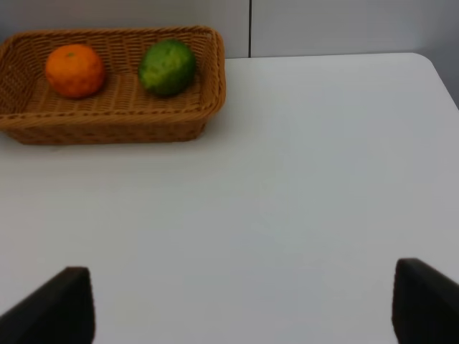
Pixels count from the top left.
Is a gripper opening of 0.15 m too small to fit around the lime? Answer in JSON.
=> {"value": false}
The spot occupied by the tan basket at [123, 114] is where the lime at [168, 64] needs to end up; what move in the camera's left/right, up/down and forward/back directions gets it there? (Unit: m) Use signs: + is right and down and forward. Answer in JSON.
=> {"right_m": -0.041, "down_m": 0.074, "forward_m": -0.067}
